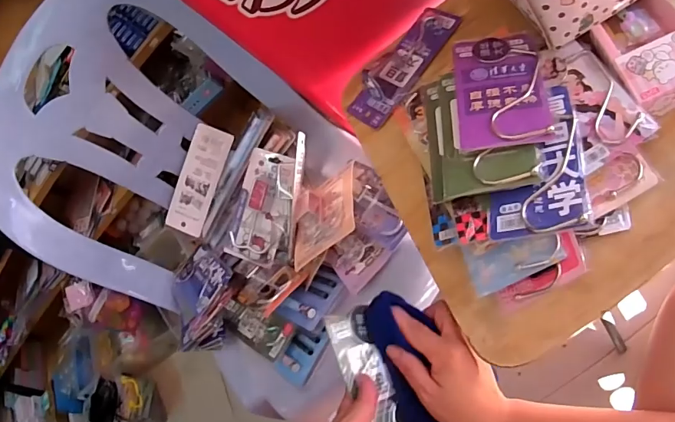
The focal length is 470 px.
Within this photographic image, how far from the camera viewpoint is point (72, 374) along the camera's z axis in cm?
156.3

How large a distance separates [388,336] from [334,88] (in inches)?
13.36

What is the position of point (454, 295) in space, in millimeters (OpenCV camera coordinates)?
(99, 73, 394)

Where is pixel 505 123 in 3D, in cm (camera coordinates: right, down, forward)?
(13.3, -6.9, 35.4)

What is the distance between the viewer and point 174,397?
1.390 meters

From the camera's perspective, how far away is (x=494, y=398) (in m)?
0.354

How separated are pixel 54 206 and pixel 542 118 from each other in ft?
4.941

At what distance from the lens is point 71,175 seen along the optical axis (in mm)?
1272

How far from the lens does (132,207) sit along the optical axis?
4.617 feet

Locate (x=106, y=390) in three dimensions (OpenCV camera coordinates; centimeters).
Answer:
(-76.0, 59.6, 133.8)

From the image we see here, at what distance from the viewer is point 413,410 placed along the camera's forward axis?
0.387 m

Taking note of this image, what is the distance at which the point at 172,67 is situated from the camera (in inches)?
40.31

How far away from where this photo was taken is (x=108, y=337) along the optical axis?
157.1 cm

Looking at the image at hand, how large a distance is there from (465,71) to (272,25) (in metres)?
0.233

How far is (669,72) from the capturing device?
11.87 inches

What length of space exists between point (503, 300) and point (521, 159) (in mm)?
115
